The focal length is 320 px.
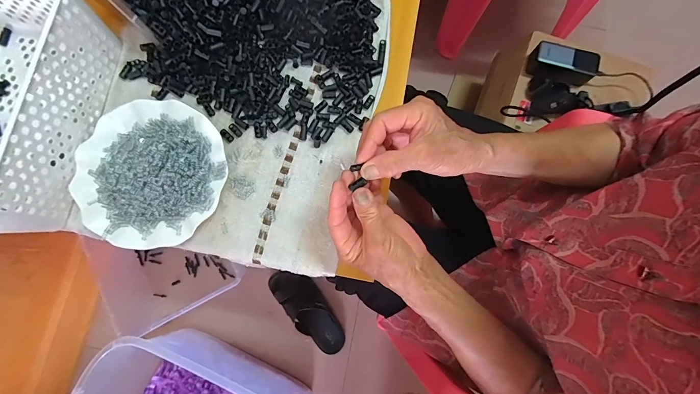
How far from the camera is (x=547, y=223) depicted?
35.3 cm

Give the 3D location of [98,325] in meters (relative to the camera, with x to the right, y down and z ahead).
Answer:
(-0.667, 0.342, 0.856)

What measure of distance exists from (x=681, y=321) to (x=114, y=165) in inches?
21.79

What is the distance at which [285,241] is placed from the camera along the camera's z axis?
1.319 feet

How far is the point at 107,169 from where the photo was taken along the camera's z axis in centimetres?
39.4

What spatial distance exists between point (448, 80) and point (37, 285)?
1.17 m

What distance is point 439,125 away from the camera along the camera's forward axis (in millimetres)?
308

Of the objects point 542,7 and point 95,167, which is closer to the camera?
point 95,167

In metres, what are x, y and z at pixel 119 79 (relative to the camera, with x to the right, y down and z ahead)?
(-0.314, -0.160, 0.439)

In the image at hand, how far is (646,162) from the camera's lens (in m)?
0.33

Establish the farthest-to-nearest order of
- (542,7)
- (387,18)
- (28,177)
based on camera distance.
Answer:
(542,7) → (387,18) → (28,177)

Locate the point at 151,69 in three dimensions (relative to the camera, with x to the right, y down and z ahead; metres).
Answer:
(-0.263, -0.169, 0.427)

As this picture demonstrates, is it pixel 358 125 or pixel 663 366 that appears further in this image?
pixel 358 125

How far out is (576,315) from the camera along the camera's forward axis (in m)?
0.29

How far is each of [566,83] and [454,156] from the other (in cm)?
59.1

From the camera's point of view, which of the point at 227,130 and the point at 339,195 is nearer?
the point at 339,195

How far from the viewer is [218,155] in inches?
15.79

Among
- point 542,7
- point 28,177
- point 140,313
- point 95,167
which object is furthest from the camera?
point 542,7

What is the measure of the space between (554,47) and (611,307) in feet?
2.02

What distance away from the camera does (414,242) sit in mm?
351

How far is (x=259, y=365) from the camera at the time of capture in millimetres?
794

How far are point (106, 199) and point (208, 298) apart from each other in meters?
0.44

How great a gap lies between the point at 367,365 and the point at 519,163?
2.466 feet
